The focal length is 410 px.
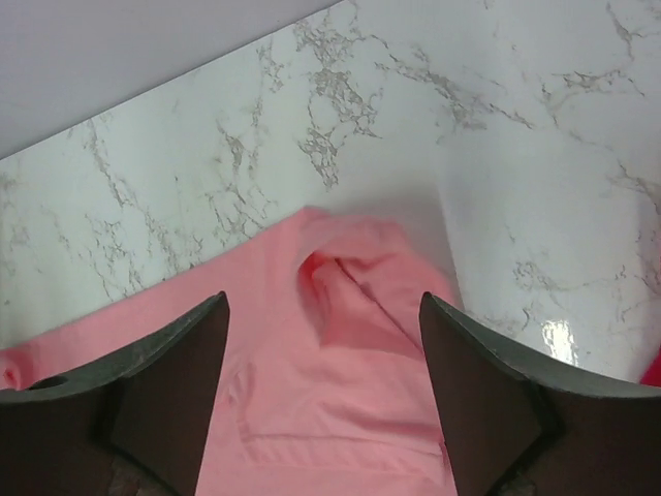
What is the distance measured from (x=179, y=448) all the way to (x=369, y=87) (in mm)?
269

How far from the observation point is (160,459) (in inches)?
3.55

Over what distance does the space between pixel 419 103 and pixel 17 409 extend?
11.15 inches

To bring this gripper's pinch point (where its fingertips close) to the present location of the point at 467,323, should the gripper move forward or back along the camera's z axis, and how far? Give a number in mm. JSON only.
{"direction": "back", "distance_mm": 35}

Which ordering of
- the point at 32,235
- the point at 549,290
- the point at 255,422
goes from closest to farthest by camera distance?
the point at 549,290 < the point at 255,422 < the point at 32,235

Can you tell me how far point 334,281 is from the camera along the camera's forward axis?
31.1cm

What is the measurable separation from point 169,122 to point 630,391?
39.4 cm

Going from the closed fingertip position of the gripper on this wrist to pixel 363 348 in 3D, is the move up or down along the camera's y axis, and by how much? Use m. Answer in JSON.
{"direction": "down", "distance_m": 0.054}

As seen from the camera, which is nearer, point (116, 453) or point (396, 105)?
point (116, 453)

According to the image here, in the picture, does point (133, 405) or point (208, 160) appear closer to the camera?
point (133, 405)

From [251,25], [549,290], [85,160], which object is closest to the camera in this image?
[549,290]

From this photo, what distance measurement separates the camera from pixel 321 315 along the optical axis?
31.7 cm

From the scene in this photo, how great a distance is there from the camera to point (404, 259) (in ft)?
0.952

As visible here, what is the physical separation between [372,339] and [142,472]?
0.760ft

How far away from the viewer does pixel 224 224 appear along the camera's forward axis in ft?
1.158

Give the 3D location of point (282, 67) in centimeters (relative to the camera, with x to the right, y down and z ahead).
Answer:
(-3.7, -14.7, 32.6)

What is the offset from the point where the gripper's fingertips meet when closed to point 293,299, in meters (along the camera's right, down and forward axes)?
(-0.026, 0.020, 0.178)

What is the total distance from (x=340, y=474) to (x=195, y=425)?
243mm

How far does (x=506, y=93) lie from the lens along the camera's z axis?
26.1 centimetres

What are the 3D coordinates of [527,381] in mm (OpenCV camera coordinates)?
(37, 24, 74)

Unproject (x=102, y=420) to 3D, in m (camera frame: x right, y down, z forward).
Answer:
(-0.038, 0.029, 0.068)

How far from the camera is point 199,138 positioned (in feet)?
1.186

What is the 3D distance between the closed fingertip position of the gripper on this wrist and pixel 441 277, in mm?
154

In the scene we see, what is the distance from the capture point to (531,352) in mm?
93

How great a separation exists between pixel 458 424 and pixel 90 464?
0.088m

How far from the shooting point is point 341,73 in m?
0.307
